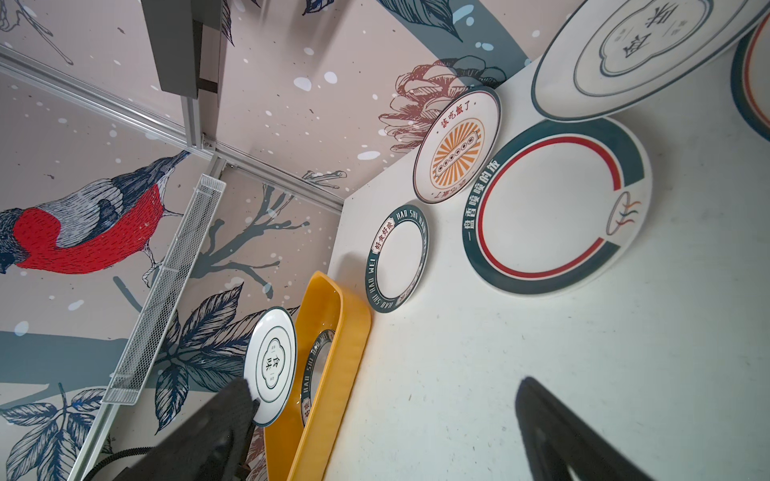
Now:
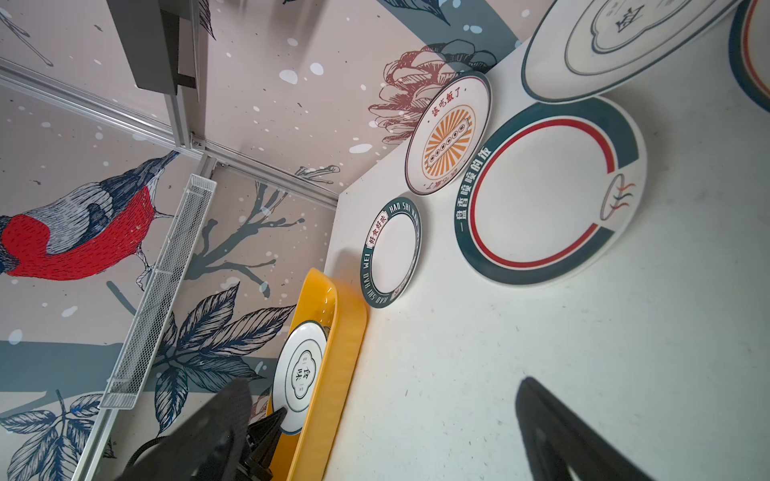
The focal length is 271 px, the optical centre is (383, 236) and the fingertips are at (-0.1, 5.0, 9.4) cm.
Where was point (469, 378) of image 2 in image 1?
[473, 385]
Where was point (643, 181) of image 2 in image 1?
[648, 200]
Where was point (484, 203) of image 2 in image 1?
[492, 213]
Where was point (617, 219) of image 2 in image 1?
[622, 234]
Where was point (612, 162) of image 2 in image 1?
[618, 180]
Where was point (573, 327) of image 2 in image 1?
[578, 337]
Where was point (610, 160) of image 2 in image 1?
[617, 178]
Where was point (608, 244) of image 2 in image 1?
[613, 258]
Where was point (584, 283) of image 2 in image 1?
[590, 294]
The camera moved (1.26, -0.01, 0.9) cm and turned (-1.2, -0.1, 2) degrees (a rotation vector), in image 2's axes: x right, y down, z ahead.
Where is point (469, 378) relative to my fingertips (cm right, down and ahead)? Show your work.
Match in image 1: (473, 385)
Lens distortion: small
With the camera's turn undone = (473, 385) rotated by (1.2, 0.1, -2) degrees = (478, 375)
Shift in x = 478 − 469 = 9 px, too small to triangulate
Estimated depth ≈ 27.9 cm
Right of the camera ≈ 8.8 cm
Down from the camera ≈ 13.8 cm
From the fingertips = (right, down, depth) − fingertips = (8.8, 13.8, 27.9) − (-0.1, 5.0, 9.4) = (8.9, 8.8, 18.5) cm
Would closing now pinch that exact spot? no
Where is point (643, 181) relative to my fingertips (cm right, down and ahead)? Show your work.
Match in image 1: (648, 200)
Lens distortion: small
With the camera's turn undone = (648, 200) rotated by (1.2, 0.1, -2) degrees = (648, 185)
Shift in x = 648 − 643 = 5 px, too small to triangulate
Estimated depth ≈ 18.4 cm
Right of the camera ≈ 17.7 cm
Down from the camera ≈ -3.5 cm
From the fingertips = (right, down, depth) − fingertips = (17.7, -3.5, 18.4) − (-0.1, 5.0, 9.4) = (17.8, -8.5, 9.0) cm
Would closing now pinch that exact spot? no
